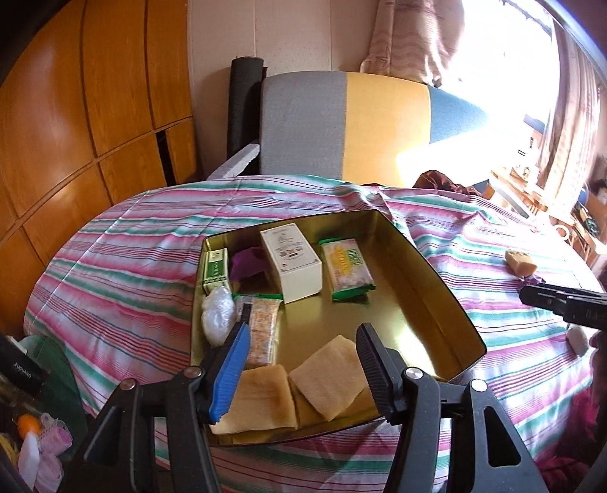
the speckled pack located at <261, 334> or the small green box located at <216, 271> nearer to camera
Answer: speckled pack
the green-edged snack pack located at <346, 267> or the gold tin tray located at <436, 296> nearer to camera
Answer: gold tin tray
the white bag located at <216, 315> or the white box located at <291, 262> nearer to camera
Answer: white bag
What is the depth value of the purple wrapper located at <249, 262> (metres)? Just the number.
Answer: 0.307
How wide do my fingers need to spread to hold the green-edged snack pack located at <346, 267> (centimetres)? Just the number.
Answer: 5.2
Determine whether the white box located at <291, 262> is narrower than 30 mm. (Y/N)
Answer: N.
